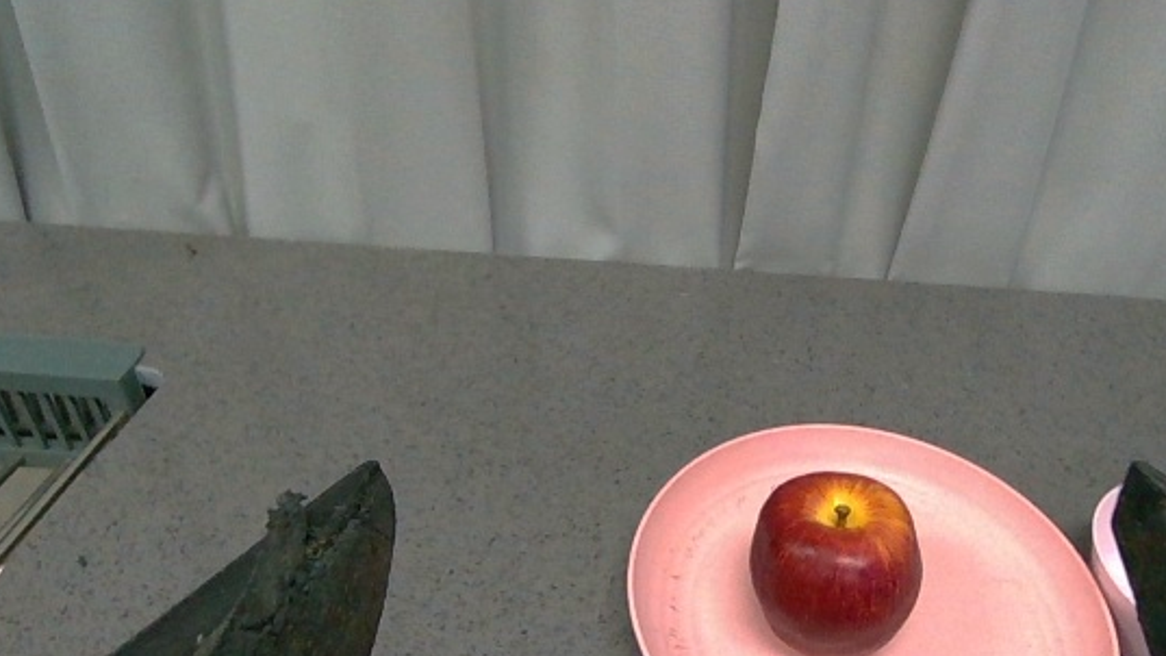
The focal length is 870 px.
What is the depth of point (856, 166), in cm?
66.5
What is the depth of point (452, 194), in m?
0.695
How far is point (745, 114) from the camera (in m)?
0.651
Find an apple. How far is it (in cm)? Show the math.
Pixel: (832, 552)
Endpoints: (750, 566), (921, 566)
Span in the image = 921 - 750 = 171 px
True span ≈ 7.4 cm
Distance = focal length × true span / span in the image = 870 × 7.4 / 171 = 37.6 cm
